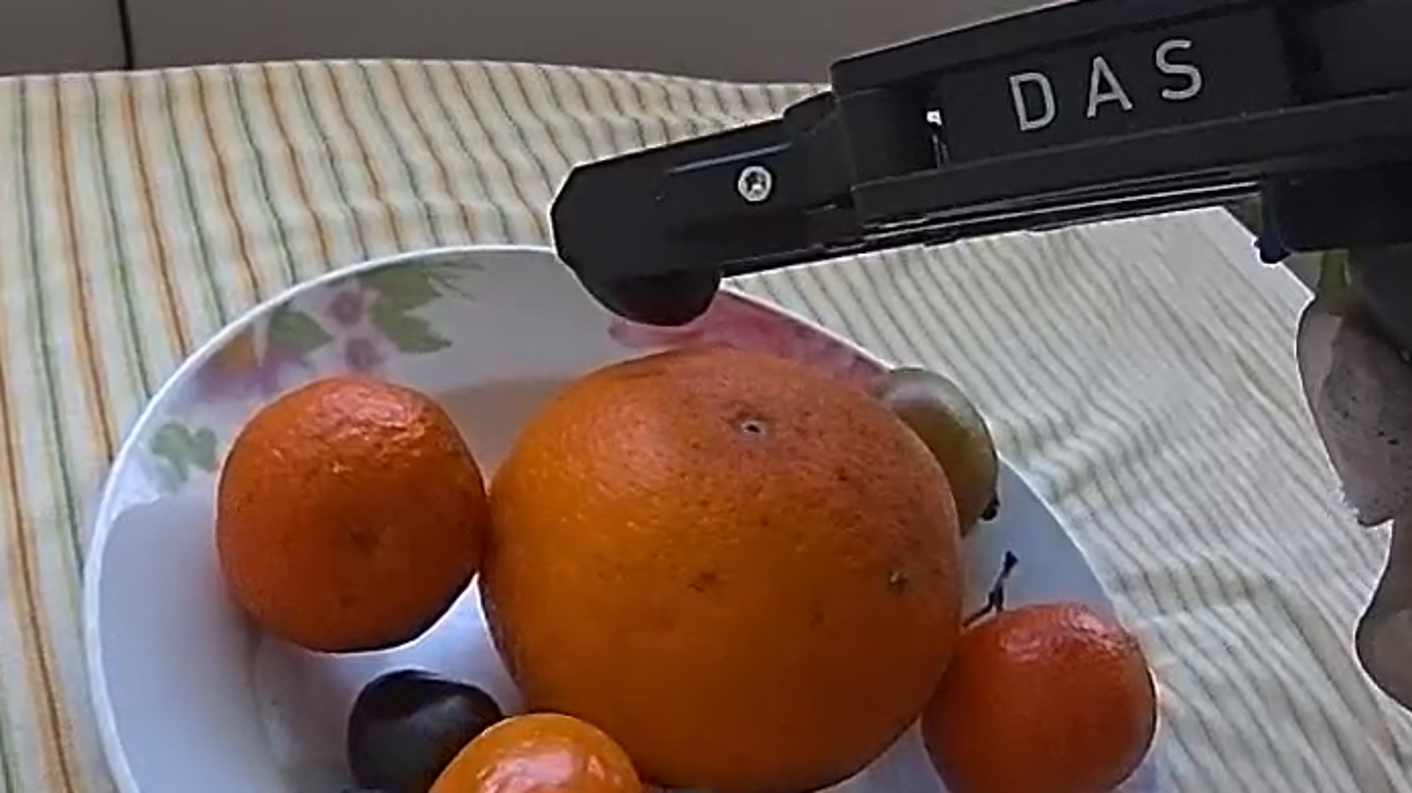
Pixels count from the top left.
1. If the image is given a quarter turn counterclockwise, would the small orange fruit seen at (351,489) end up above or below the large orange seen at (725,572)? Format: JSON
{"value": "below"}
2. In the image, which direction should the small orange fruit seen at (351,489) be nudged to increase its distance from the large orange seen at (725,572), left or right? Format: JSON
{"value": "left"}
